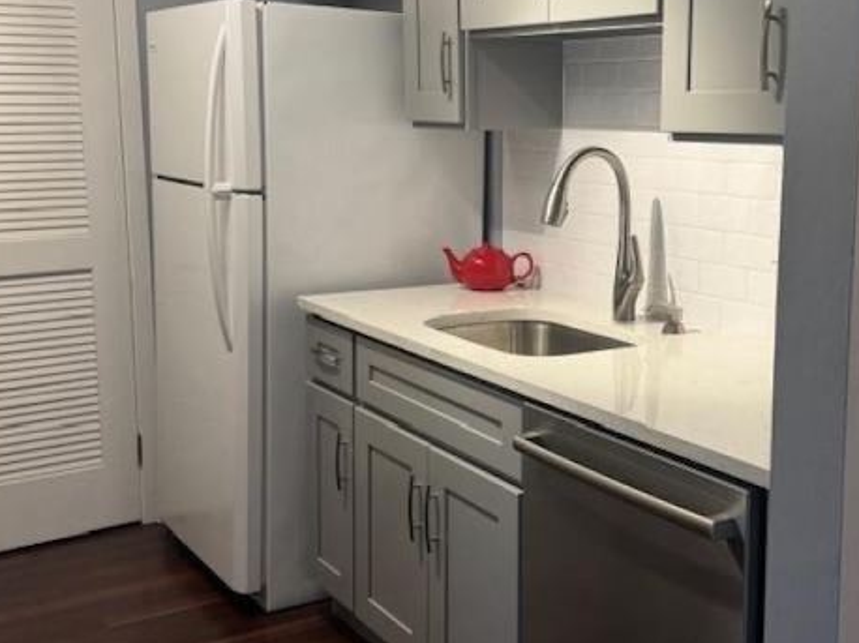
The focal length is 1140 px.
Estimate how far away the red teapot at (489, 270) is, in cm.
322.5
